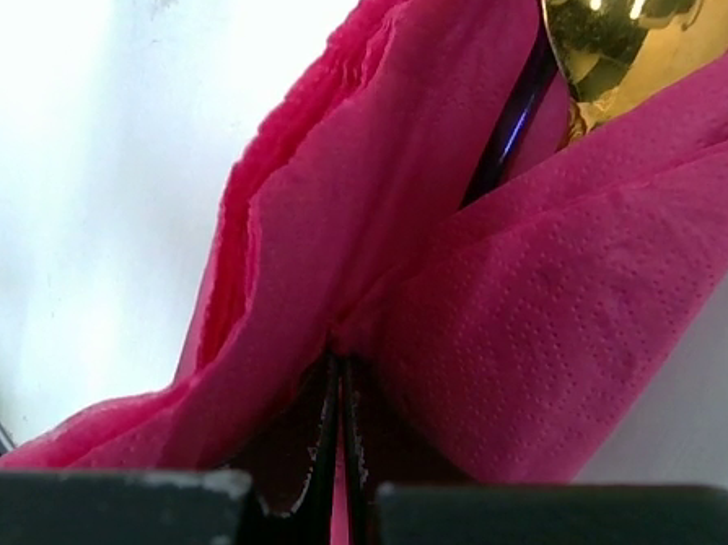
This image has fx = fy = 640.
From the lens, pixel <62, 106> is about 22.8 cm away.
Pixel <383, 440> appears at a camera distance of 9.4 cm.
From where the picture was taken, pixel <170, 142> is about 18.9 cm away.
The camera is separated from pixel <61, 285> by 24.6 cm.
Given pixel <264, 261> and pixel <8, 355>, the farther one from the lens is pixel <8, 355>.
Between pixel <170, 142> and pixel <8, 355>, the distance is 16.4 cm.
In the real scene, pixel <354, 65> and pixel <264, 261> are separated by 4.3 cm, point to point.
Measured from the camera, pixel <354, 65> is 12.6 cm away.
